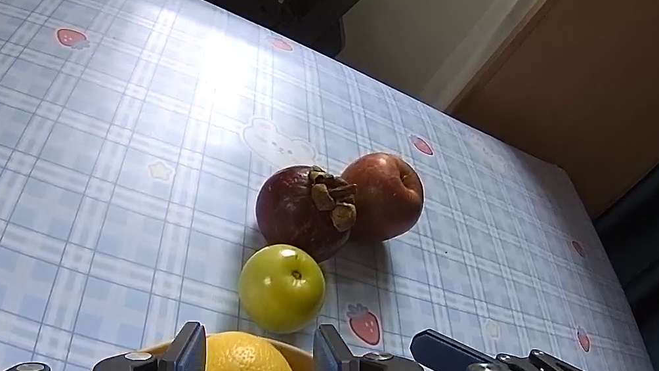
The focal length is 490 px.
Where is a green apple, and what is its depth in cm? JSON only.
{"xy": [281, 282], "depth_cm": 24.8}
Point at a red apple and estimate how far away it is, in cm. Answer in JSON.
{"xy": [390, 196], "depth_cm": 31.5}
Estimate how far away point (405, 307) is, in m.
0.334
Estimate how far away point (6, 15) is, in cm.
33.4
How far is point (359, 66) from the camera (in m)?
1.357
